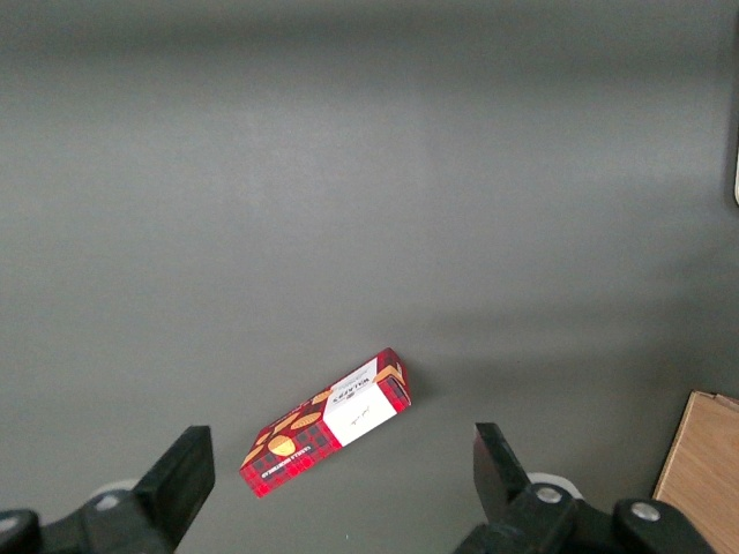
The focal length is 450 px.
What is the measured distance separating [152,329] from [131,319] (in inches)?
1.19

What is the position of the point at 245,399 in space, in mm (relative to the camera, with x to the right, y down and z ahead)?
(-165, 151, 577)

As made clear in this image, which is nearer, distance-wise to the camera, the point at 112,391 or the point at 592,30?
the point at 592,30

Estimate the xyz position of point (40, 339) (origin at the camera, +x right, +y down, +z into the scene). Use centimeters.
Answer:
(-42.4, 7.3, 56.8)

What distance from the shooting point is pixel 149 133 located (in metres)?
0.527

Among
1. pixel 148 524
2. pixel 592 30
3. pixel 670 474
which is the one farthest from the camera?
pixel 670 474

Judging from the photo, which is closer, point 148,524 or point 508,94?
point 148,524

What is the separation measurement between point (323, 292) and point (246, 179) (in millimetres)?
164

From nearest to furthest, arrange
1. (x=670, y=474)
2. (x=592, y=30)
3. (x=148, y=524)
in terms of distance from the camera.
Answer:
(x=148, y=524) < (x=592, y=30) < (x=670, y=474)

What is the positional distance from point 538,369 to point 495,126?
0.990ft

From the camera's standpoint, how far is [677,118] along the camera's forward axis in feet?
1.689

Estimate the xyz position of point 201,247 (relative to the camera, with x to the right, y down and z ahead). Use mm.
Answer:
(-210, -43, 547)

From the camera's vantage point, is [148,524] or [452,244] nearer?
[148,524]

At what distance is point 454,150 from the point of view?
1.713 ft

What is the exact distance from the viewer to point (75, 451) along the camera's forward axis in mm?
591

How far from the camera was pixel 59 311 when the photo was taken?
22.14 inches

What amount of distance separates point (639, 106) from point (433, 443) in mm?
476

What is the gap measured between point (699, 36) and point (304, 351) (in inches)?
22.87

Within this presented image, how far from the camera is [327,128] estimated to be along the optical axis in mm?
522

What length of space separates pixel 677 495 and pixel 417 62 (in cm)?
62.9

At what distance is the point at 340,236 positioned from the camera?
54.1cm

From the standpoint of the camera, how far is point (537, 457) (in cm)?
60.7

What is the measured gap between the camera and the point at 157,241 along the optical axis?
0.547 m
